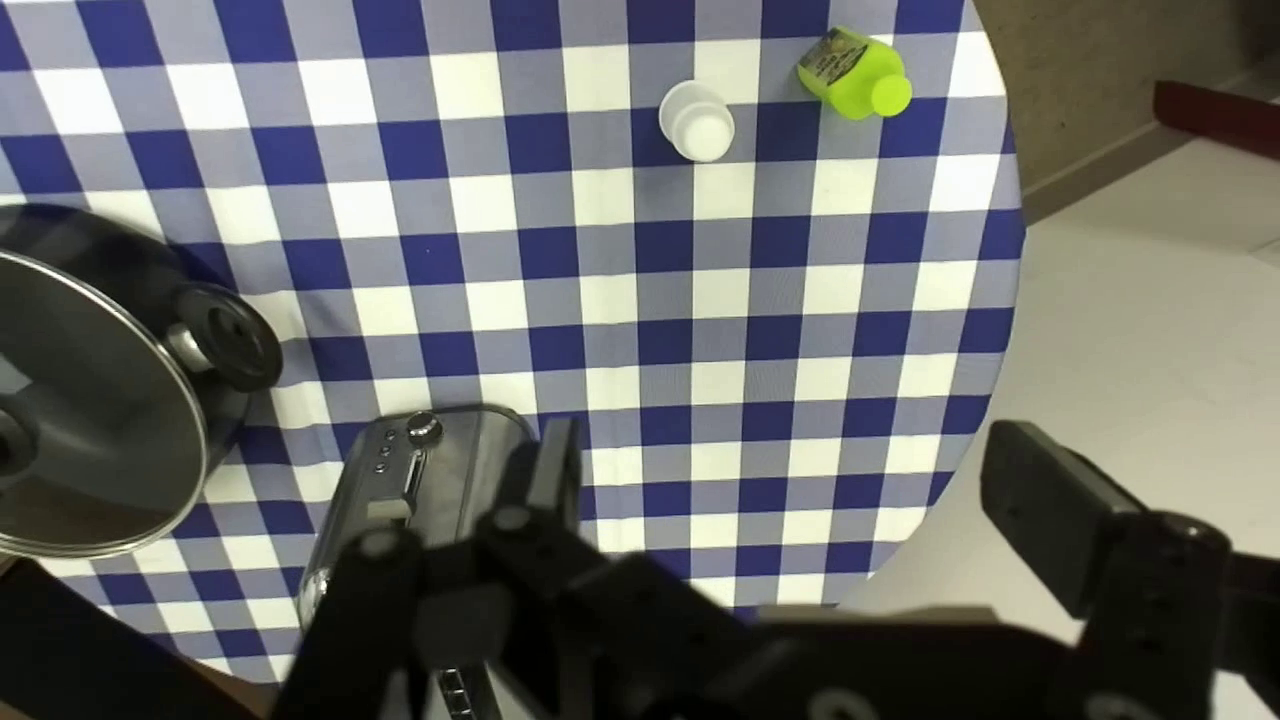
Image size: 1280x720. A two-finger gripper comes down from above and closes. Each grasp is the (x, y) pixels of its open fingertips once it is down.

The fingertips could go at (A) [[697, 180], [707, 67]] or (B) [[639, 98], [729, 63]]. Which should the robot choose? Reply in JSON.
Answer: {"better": "A", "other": "misses"}

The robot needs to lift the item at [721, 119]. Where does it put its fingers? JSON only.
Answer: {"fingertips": [[656, 139], [742, 101]]}

